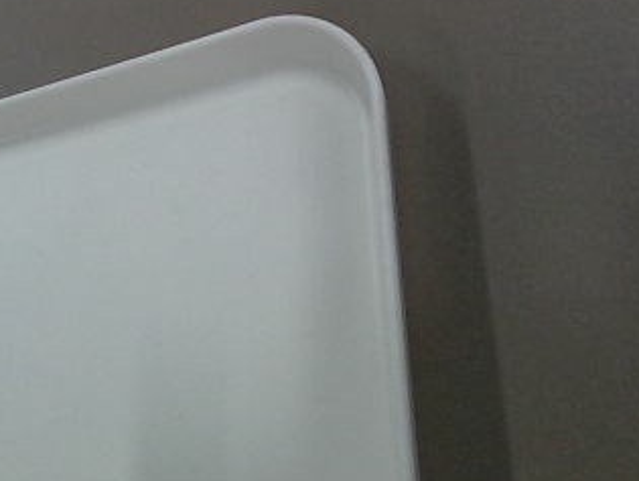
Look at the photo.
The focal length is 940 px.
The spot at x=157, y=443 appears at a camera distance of 25 centimetres.
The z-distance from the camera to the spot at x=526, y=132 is 24 centimetres.
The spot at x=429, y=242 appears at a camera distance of 24 centimetres.
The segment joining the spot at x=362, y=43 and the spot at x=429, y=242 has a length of 7 centimetres.
